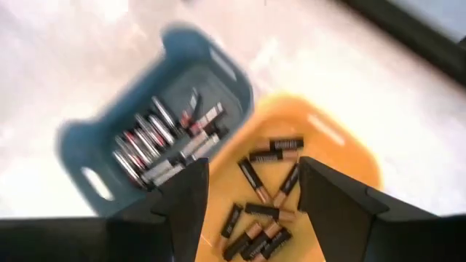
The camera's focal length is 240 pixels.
How far does the TCP still need to travel forward to reach the level of the orange tray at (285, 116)? (in inches)
I'd say 3.8 in.

How far am I from the copper-topped battery at (245, 164), measured at the fingertips? (in inches)
About 4.2 in from the copper-topped battery at (245, 164).

gripper to the orange tray: go left or go right?
That's right.

